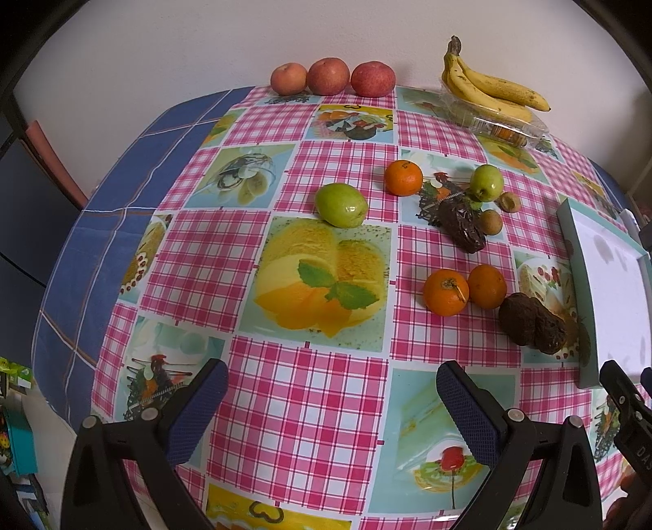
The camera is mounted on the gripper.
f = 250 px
the green apple at x=342, y=206 measured width:
46 millimeters.
